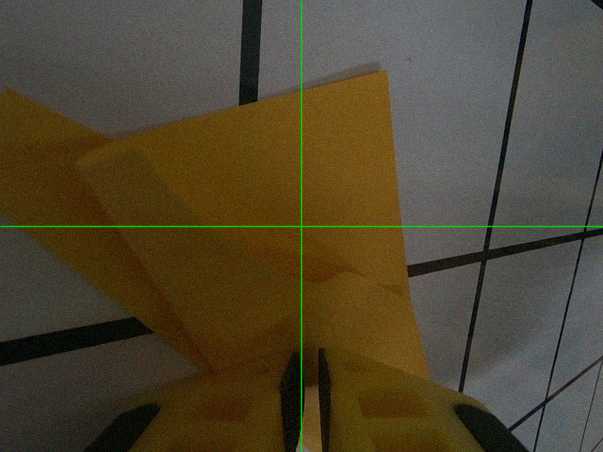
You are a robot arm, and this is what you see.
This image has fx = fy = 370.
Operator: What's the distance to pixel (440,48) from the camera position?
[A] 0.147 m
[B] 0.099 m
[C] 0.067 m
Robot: B
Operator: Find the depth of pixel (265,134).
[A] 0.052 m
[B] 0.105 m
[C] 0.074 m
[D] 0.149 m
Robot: C
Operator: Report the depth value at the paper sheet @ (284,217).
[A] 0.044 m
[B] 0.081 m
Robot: B
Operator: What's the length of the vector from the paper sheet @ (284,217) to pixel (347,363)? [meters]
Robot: 0.035 m
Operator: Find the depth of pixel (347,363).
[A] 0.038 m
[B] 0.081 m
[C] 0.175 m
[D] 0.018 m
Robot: B
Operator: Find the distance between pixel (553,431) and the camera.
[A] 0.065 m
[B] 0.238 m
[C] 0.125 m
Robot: B
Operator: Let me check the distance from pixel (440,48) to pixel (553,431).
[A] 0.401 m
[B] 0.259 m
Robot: B
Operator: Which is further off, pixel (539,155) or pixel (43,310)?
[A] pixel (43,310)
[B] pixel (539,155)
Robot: B
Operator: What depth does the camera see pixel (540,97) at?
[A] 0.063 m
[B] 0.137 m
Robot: B
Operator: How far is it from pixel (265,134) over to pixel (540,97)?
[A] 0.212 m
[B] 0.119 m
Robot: B
